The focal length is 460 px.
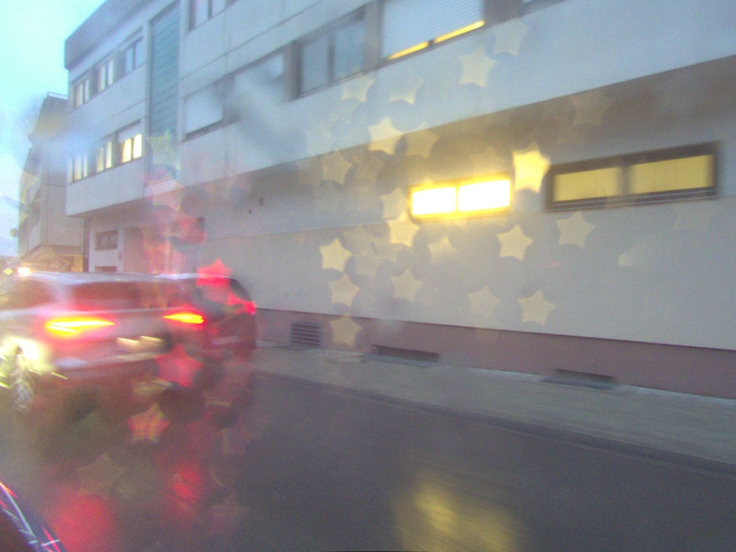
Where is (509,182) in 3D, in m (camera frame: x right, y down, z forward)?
(2.29, -1.47, 7.38)

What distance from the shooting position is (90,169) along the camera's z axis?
17760 mm

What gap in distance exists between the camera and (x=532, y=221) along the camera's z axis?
7.09 meters

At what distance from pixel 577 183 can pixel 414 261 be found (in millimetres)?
3052

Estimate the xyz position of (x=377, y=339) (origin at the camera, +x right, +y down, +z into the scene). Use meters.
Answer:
(0.19, 1.24, 9.16)

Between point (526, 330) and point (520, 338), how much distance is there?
167 millimetres

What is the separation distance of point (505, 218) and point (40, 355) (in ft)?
21.2

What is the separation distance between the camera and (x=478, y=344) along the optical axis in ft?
25.1

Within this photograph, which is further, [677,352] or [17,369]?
[677,352]

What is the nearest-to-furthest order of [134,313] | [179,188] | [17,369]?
[134,313] < [17,369] < [179,188]

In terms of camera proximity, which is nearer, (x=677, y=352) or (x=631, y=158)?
(x=677, y=352)

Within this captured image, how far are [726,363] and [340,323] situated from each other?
6.58m

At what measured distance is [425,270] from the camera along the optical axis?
8.38 meters

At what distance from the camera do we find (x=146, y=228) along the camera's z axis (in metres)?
16.8

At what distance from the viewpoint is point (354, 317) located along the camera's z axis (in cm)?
951

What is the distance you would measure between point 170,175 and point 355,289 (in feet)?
23.9

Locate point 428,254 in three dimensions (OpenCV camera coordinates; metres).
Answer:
(1.10, -0.38, 8.34)

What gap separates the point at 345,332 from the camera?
31.9 feet

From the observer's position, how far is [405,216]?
28.7ft

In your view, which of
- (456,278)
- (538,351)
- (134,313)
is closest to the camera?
(134,313)

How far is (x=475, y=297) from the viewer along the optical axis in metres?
7.71

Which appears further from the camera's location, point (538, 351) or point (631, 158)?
point (538, 351)

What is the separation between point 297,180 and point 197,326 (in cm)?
642
